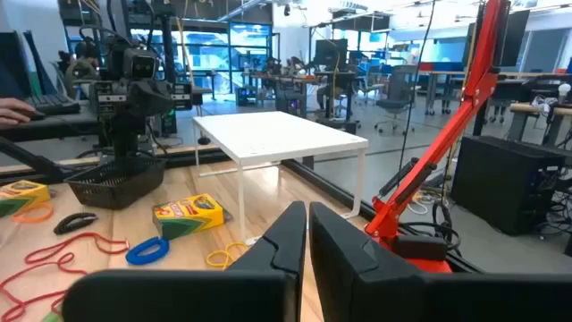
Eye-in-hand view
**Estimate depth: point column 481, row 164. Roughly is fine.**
215 cm.

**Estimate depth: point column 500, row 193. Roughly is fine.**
203 cm.

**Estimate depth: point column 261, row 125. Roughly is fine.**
57 cm.

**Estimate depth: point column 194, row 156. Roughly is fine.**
77 cm.

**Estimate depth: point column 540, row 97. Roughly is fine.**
213 cm.

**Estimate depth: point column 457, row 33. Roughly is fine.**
377 cm.

